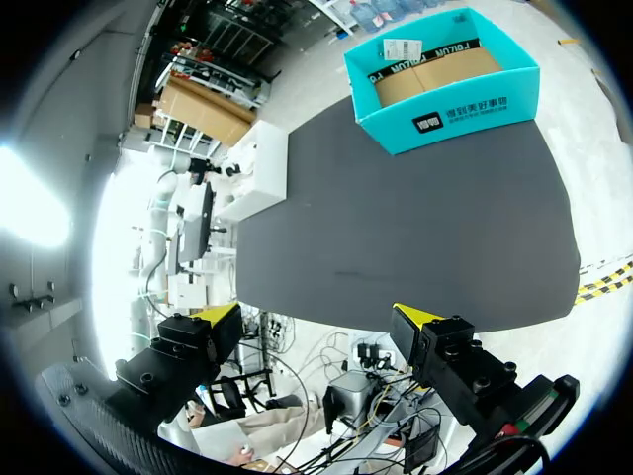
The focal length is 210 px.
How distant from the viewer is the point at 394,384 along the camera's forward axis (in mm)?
884

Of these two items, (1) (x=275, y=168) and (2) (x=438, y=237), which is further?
(1) (x=275, y=168)

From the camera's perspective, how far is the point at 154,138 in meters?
3.687

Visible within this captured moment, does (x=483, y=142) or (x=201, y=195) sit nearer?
(x=483, y=142)

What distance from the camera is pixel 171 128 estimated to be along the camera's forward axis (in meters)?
3.666

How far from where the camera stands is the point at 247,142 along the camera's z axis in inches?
31.44

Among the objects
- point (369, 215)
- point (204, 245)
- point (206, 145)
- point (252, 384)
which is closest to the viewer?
point (369, 215)

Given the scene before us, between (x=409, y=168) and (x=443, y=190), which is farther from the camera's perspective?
(x=409, y=168)

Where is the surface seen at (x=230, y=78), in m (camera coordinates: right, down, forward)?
(-1.540, -2.729, 2.706)

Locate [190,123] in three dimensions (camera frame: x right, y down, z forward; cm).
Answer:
(-236.4, -203.8, 294.7)

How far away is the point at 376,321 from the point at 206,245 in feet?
5.274

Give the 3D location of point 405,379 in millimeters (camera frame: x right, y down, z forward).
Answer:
(473, 797, 866)

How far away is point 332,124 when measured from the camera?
2.063 feet

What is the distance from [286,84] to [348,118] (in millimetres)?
3005

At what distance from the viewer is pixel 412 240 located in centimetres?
41.1

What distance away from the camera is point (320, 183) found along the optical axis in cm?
62.8

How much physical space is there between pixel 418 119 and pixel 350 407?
4.232 feet

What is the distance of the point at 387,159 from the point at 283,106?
9.132 feet

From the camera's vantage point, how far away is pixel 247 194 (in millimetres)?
671

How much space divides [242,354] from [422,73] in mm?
2344

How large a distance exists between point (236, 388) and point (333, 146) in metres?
2.402

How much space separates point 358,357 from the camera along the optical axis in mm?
1080

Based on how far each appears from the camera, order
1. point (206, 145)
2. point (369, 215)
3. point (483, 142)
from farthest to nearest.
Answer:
point (206, 145) > point (369, 215) > point (483, 142)
